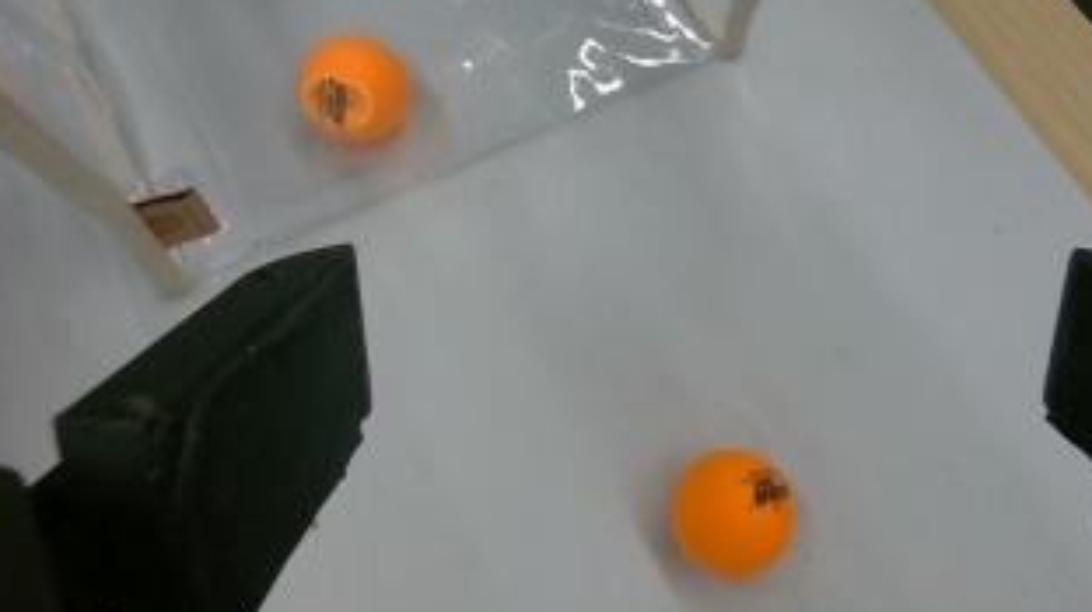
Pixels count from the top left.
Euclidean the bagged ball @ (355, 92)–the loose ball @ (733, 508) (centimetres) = 19.4
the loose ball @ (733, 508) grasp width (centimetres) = 3.9
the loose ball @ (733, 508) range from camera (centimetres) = 23.4
